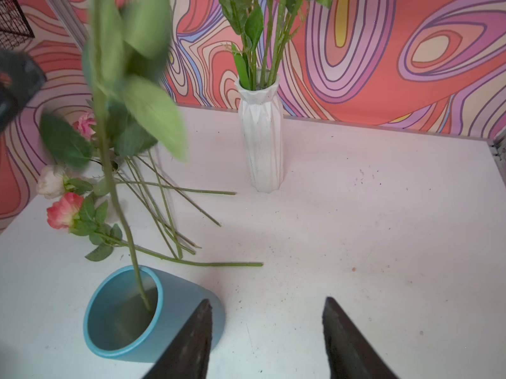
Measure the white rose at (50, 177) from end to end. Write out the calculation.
Real span ≈ 7.6 cm
Endpoints: (50, 165), (50, 198)
Span in the image = 198 - 165 = 33 px
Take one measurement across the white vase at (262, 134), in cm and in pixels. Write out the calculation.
Real span ≈ 6.8 cm
Endpoints: (244, 136), (281, 133)
Span in the image = √((281 - 244)² + (136 - 133)²) = 37 px
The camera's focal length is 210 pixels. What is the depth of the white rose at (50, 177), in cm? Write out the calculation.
Distance from the camera = focal length · real span / span in the image = 210 · 7.6 / 33 = 48.4 cm
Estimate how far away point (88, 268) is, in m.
0.44
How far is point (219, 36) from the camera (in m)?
0.57
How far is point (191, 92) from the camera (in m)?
0.72
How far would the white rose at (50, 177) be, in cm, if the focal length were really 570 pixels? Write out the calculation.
Distance from the camera = focal length · real span / span in the image = 570 · 7.6 / 33 = 131.3 cm
